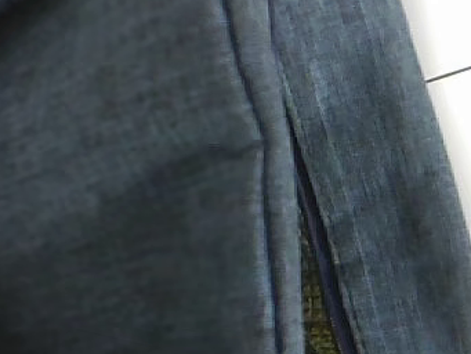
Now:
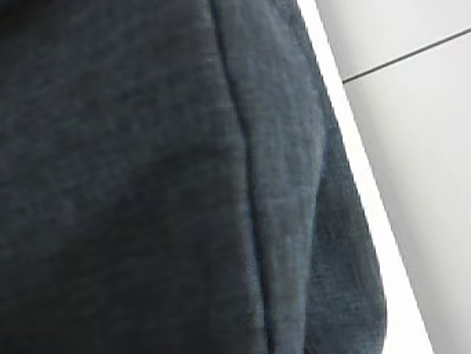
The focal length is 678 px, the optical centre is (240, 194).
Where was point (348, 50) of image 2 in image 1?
[428, 52]
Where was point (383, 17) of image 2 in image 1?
[467, 20]
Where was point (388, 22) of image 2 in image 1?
out of view
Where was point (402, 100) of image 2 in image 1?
out of view
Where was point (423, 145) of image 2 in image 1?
out of view
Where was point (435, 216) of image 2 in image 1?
out of view
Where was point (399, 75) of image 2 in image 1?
out of view
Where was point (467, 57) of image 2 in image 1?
out of view
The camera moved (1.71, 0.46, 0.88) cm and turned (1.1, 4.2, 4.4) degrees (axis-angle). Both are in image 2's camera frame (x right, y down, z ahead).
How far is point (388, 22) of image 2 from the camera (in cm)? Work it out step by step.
Match in image 1: out of view, so can't triangulate
Estimated depth ≈ 70.5 cm
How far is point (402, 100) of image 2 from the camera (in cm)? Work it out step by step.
Match in image 1: out of view, so can't triangulate
Estimated depth ≈ 71.6 cm
